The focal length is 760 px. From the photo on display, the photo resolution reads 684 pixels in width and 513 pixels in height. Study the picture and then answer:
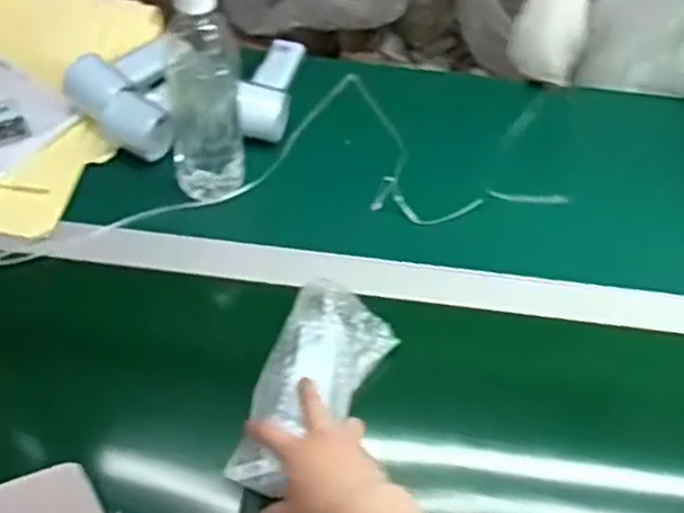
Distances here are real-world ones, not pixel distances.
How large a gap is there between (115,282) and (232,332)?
0.227 metres

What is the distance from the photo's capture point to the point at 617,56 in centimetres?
91.9

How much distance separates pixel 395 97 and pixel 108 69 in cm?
31.4

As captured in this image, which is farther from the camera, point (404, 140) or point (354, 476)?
point (404, 140)

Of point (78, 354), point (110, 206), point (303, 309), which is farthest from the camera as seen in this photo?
point (78, 354)

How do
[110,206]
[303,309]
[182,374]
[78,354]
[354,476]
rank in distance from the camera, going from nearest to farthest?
[354,476] < [303,309] < [110,206] < [78,354] < [182,374]

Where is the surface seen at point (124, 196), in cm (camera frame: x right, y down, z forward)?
(-22.6, -6.1, 77.9)

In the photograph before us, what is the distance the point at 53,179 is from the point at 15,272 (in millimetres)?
184

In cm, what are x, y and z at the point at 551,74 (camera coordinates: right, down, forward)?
(23.4, -20.1, 88.4)

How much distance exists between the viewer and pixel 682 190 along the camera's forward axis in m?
0.804

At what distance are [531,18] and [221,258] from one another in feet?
1.459

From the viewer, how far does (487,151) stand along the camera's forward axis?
846 millimetres

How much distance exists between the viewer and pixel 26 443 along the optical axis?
998 millimetres

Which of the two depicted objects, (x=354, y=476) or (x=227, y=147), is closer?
(x=354, y=476)

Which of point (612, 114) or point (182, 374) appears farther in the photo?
point (182, 374)

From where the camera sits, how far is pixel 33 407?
3.252 feet

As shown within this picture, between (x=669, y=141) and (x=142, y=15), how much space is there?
0.599 metres

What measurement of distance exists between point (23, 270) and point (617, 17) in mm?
765

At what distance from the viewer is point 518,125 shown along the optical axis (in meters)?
0.866

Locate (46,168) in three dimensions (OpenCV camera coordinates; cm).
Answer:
(-30.4, -8.9, 77.2)

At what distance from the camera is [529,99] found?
0.886 metres

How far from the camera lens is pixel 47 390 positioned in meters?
1.001

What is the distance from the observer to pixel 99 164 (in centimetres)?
78.0
